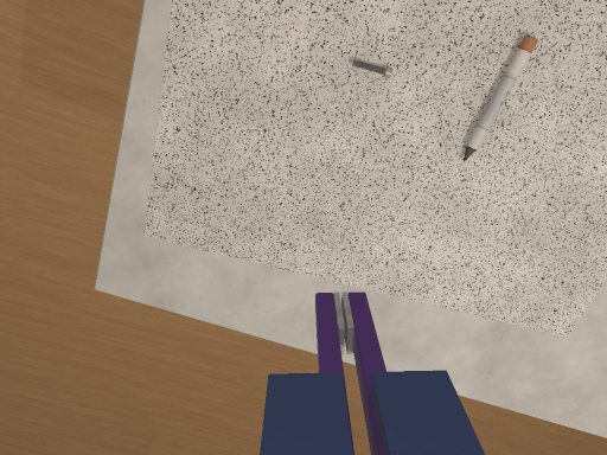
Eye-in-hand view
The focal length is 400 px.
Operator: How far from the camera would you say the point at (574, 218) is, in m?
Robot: 0.429m
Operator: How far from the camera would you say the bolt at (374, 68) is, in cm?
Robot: 36.3cm
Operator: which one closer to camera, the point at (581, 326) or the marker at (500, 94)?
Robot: the marker at (500, 94)
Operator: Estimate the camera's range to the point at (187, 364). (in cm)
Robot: 171.0cm
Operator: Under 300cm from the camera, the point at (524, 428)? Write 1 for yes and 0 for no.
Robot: 1
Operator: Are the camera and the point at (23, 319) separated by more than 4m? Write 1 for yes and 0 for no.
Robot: 0
